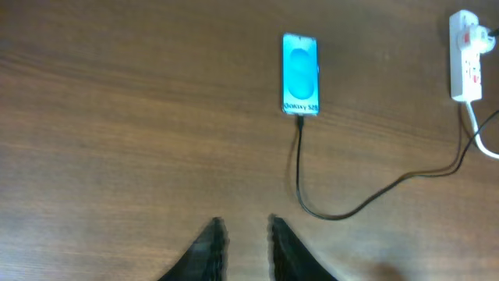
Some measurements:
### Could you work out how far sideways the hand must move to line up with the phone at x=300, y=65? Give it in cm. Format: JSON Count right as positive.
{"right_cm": 9.0}

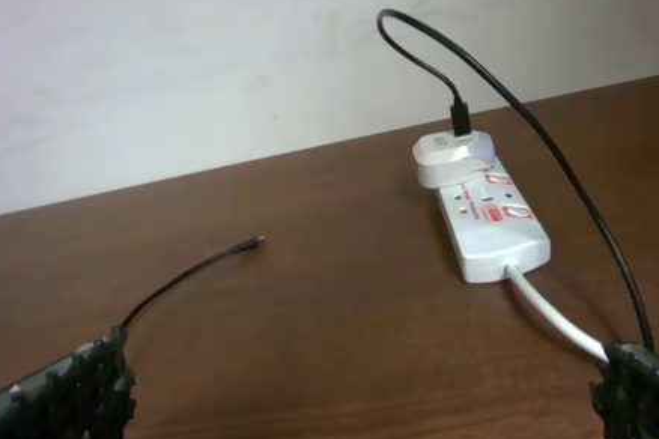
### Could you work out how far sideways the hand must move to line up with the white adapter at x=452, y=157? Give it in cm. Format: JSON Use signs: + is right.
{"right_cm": 7.1}

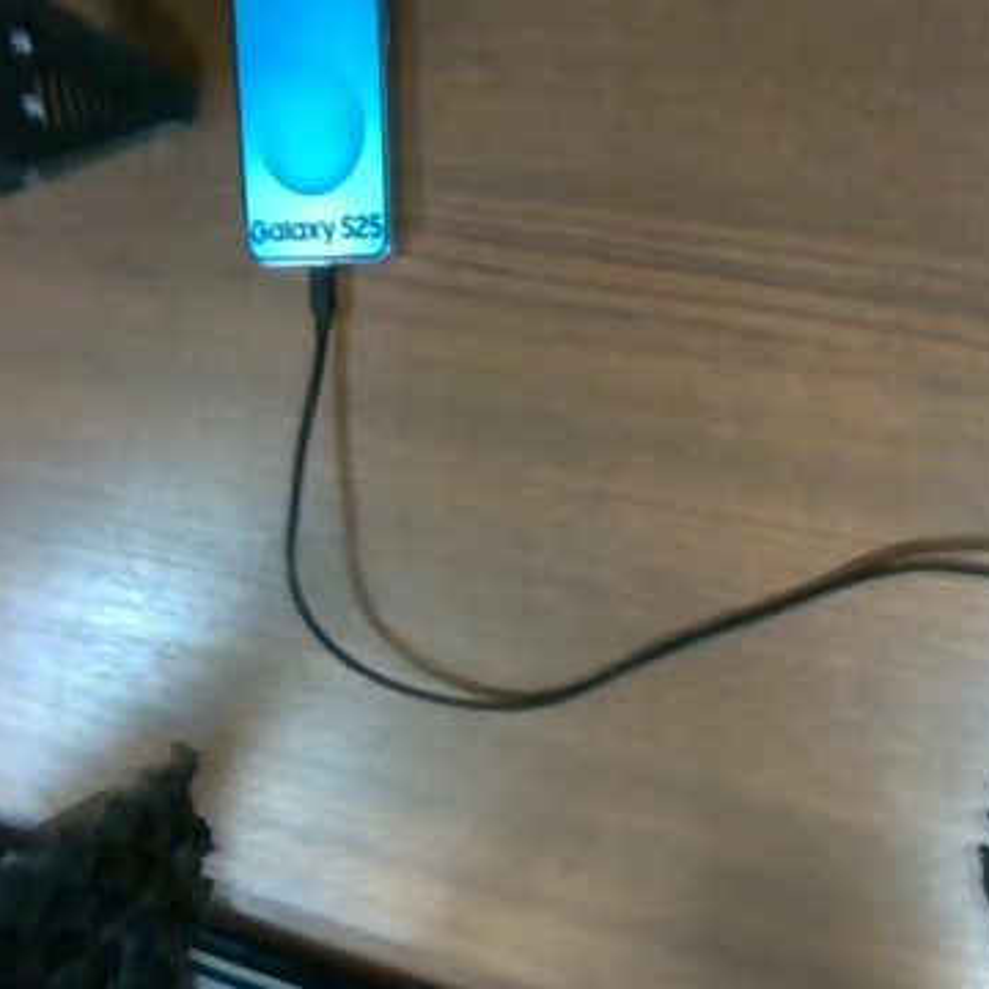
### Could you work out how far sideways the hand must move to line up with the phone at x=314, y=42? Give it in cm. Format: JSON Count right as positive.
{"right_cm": -11.4}

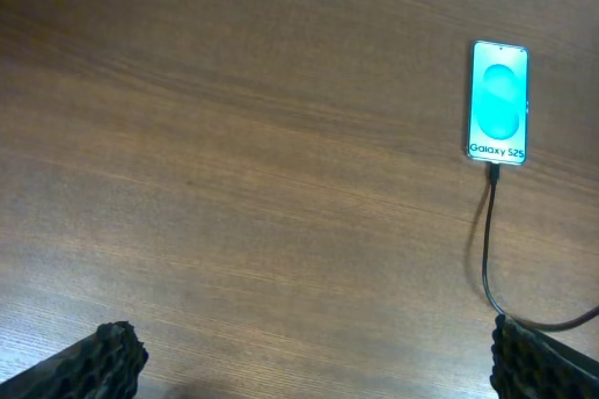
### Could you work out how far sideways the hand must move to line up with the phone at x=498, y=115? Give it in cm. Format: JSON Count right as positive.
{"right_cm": 20.8}

